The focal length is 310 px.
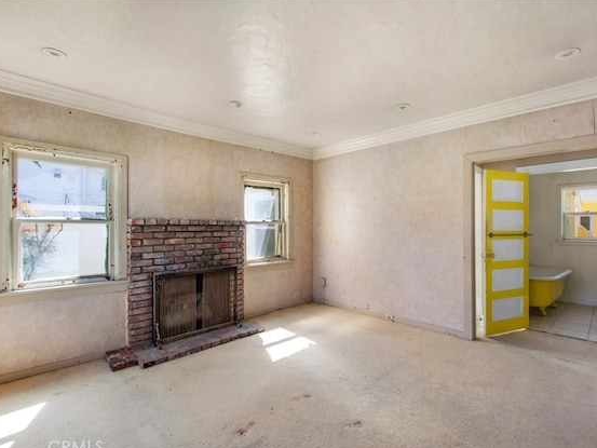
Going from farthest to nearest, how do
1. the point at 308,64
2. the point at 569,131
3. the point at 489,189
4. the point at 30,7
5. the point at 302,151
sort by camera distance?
the point at 302,151, the point at 489,189, the point at 569,131, the point at 308,64, the point at 30,7

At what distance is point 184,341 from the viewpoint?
3.56 metres

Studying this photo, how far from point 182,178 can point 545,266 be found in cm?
644

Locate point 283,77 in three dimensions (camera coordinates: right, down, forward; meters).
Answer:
(-0.13, -1.30, 2.74)

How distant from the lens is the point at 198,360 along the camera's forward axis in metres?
3.20

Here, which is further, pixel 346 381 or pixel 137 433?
pixel 346 381

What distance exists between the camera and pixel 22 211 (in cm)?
292

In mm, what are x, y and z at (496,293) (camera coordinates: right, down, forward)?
(2508, 877, 3847)

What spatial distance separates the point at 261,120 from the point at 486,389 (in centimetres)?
364

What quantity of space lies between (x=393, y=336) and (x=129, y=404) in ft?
9.37

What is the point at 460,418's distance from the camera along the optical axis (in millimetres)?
2157

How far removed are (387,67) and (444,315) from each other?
2986 millimetres

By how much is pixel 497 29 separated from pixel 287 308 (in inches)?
171

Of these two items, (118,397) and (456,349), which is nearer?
(118,397)

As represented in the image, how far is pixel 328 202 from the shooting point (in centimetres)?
527

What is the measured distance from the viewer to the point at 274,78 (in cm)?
277

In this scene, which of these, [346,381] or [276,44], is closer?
[276,44]

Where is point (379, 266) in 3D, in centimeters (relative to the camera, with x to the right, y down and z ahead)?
(121, 63, 455)

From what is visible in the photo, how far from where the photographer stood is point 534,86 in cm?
292

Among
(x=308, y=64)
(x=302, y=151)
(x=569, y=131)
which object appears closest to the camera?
(x=308, y=64)

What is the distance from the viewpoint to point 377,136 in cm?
448

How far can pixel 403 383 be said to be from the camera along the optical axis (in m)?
2.65

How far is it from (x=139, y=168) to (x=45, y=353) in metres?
2.04
